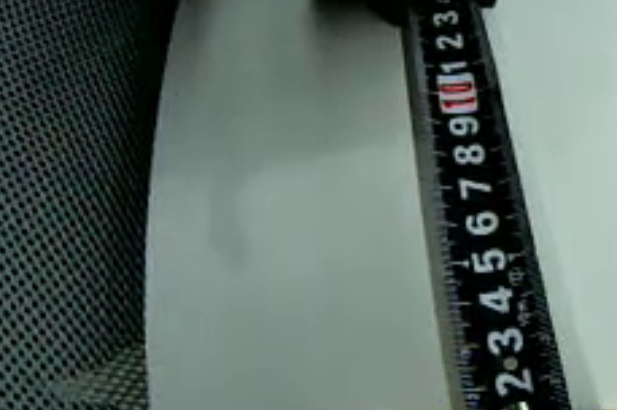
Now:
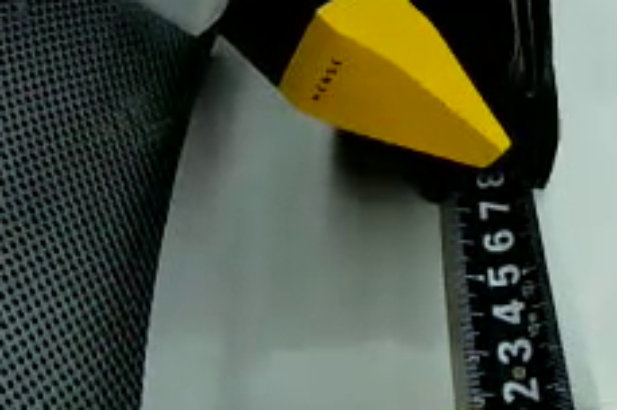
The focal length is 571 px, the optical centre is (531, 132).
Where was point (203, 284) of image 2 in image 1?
[202, 139]
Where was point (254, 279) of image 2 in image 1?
[249, 125]
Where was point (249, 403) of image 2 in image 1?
[249, 232]
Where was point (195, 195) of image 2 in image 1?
[190, 68]
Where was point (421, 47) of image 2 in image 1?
out of view
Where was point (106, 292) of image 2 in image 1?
[110, 174]
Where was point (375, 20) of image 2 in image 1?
out of view
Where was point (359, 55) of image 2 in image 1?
out of view
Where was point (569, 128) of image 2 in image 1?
out of view
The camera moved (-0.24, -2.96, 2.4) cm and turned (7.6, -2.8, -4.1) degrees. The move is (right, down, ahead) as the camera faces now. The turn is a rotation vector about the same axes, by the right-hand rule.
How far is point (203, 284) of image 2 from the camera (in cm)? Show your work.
Match in image 1: (202, 139)
Lens distortion: too large to triangulate
Depth ≈ 15.3 cm
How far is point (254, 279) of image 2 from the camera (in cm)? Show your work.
Match in image 1: (249, 125)
Lens distortion: too large to triangulate
Depth ≈ 15.4 cm
